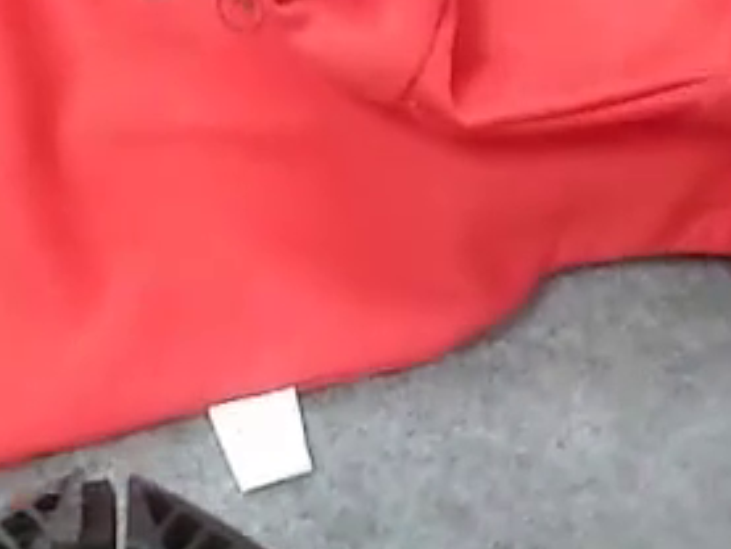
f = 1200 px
Q: Let me know the depth of pixel (616, 312).
A: 24cm.
Q: What depth does the camera see pixel (291, 307) at?
A: 23cm.
Q: How far off is pixel (608, 465) from whoever took this picture?
A: 23cm.
Q: What's the distance to pixel (505, 442) from the camera position?
A: 23cm.
Q: Find the distance between pixel (265, 43) and the camera.
A: 24cm.
